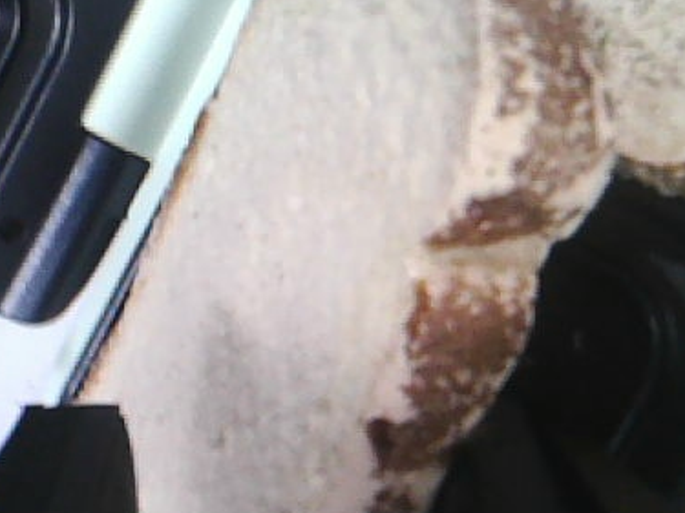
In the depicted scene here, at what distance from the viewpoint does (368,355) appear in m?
0.106

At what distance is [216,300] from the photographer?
14.1 centimetres

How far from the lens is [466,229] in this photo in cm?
9.9

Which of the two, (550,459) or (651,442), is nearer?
(550,459)

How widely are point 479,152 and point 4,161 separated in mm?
146

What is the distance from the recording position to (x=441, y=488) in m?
0.109

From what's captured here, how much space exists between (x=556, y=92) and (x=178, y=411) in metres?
0.084

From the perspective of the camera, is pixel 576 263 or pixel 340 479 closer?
pixel 340 479

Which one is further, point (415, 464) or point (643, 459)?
point (643, 459)

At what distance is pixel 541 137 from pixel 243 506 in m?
0.067

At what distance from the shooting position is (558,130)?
0.317 ft

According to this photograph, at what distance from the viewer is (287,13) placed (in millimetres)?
130

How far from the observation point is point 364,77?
113mm

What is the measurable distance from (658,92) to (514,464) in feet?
0.201

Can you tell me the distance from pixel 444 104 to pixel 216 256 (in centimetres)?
5.5

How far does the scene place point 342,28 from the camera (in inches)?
4.66

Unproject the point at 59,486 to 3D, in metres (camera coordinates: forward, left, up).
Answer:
(0.092, 0.029, -0.024)

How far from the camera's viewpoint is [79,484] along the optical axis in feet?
0.305

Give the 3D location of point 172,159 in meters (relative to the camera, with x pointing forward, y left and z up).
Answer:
(0.224, 0.043, 0.024)

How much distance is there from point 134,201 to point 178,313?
0.082m

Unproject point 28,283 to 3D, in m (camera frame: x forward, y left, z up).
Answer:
(0.220, 0.079, -0.007)
